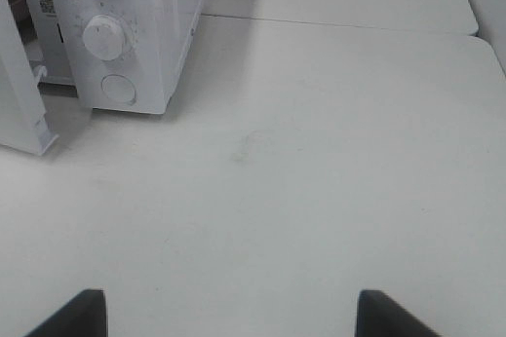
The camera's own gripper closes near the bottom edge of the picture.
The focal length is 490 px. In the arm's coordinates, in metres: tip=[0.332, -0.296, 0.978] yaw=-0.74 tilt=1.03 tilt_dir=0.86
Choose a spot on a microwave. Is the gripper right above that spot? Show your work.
Microwave: at (131, 40)
Where the gripper would land: below the image
Error right in the image: about -0.095 m
Error up in the image: about 0.350 m
Image right, in the arm's axes = (cos(yaw), sin(yaw)) = (cos(-0.74), sin(-0.74)) = (0.738, -0.674)
Image up, in the arm's axes = (-sin(yaw), cos(yaw)) = (0.674, 0.738)
Move = error right * image right + error up * image up = -0.095 * (0.738, -0.674) + 0.350 * (0.674, 0.738) = (0.166, 0.322) m
Target = tip + move = (0.332, -0.296) + (0.166, 0.322) = (0.498, 0.026) m
Distance to move = sqrt(0.166^2 + 0.322^2) = 0.362 m
Lined up (within 0.02 m)? 0.362 >= 0.02, so no
